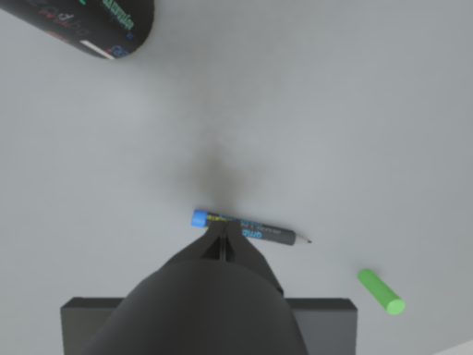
Question: distance left right from fingers to the cylinder @ (381, 291)? Reply in plain English.
Answer: I need to move sideways to line up with the cylinder @ (381, 291), and the move is 6.3 in to the right.

Question: Is the tool tip left of the marker?
Answer: Yes.

Question: Find: distance between gripper tips and the surface at (341, 152). Reply in plain English.
Answer: Distance from the claw tips to the surface at (341, 152) is estimated at 5.3 in.

